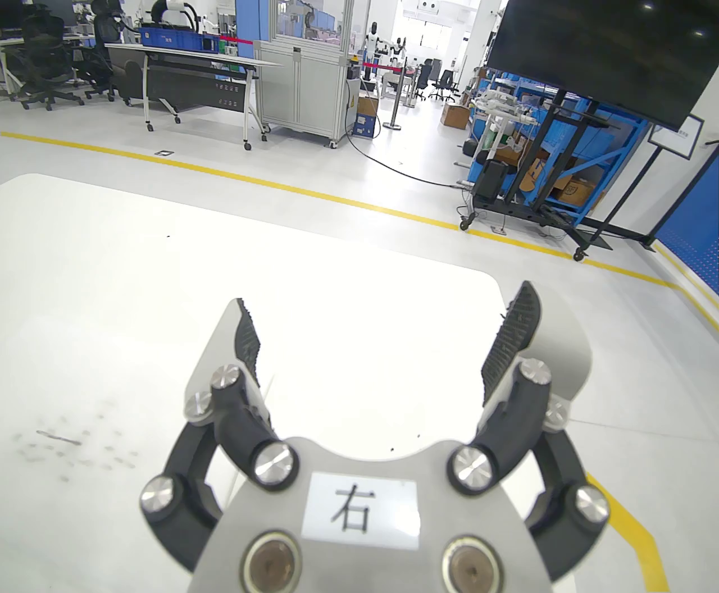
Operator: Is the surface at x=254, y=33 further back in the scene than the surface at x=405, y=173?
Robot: yes
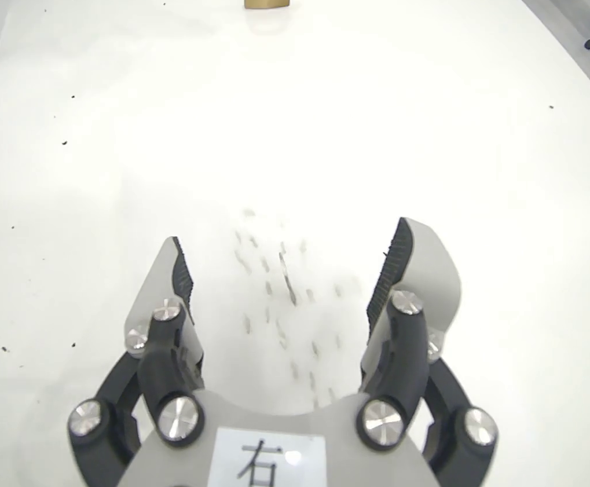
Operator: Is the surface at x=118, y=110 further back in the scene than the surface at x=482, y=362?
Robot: yes
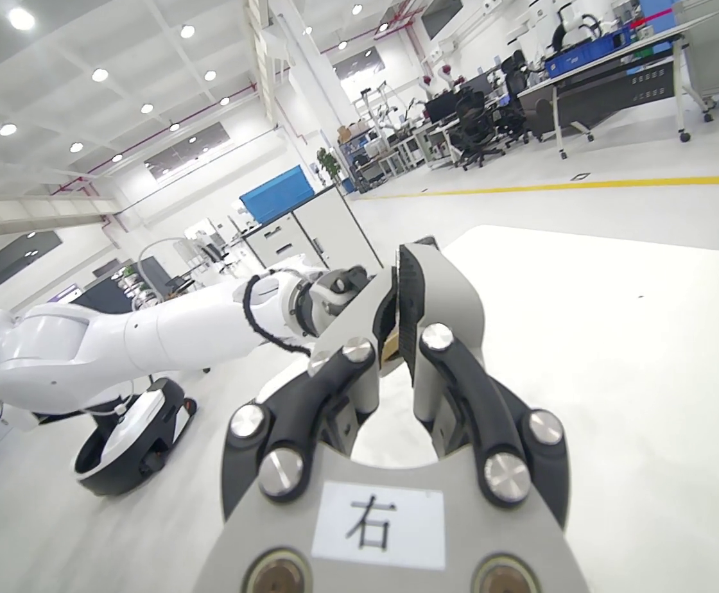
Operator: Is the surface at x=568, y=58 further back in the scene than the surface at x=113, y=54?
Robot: no
